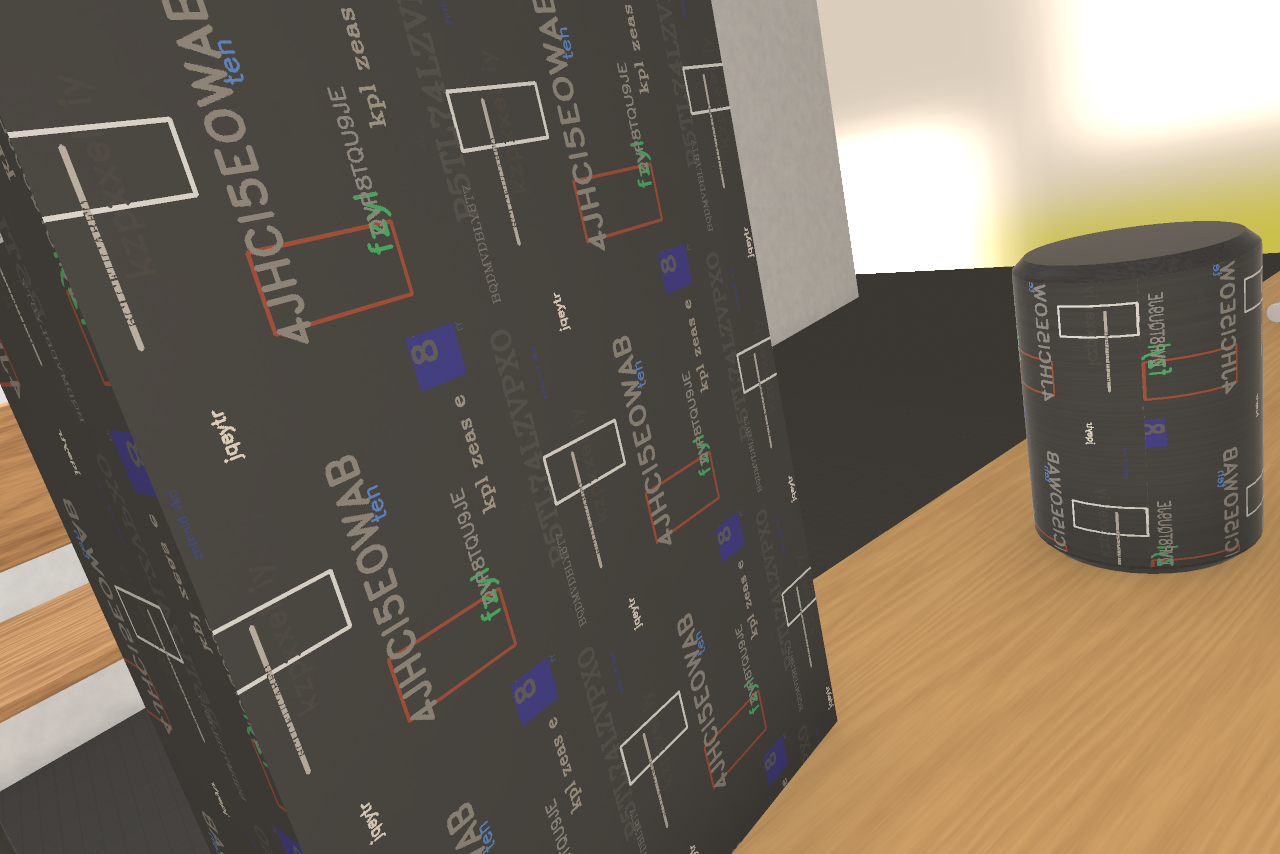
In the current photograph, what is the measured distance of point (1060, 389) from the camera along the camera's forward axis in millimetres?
289

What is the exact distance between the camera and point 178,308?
11.4 cm

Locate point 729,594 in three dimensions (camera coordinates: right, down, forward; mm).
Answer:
(22, 42, 211)

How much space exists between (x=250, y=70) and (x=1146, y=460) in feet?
0.915

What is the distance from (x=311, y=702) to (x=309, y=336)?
0.056 meters

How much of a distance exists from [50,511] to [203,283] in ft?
6.224

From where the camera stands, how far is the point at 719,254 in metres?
0.203

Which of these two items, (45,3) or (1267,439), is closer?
(45,3)

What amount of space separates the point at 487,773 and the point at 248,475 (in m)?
0.072

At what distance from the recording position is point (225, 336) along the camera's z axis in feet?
0.388

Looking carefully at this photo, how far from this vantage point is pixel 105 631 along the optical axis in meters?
1.452

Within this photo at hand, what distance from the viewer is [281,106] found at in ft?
0.404

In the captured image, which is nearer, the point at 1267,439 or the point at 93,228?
the point at 93,228

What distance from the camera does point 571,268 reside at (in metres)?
0.167

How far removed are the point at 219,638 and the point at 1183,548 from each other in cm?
29.2

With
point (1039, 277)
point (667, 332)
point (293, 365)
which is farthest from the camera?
point (1039, 277)

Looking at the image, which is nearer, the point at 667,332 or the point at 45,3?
the point at 45,3

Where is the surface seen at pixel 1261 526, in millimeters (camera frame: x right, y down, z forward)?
(215, 34, 292)

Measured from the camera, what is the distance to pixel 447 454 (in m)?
0.147

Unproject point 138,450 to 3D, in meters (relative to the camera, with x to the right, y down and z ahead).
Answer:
(-0.066, 0.003, 0.111)

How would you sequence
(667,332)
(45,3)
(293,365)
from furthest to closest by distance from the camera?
(667,332)
(293,365)
(45,3)

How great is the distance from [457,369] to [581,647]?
0.064 metres

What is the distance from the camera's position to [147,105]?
11.0 centimetres
